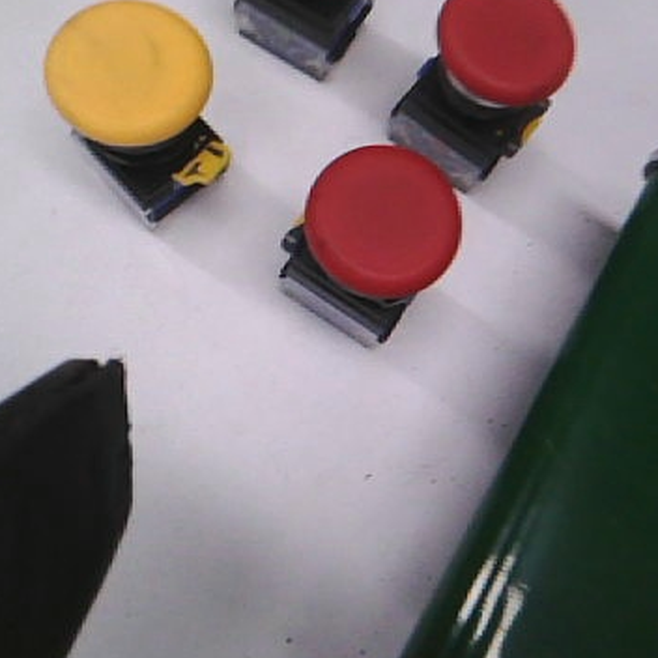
To reach the yellow button at (128, 62), the red button at (382, 212) would have to move horizontally in the image, toward the left.
The vertical direction in the picture that takes the red button at (382, 212) to the yellow button at (128, 62) is up.
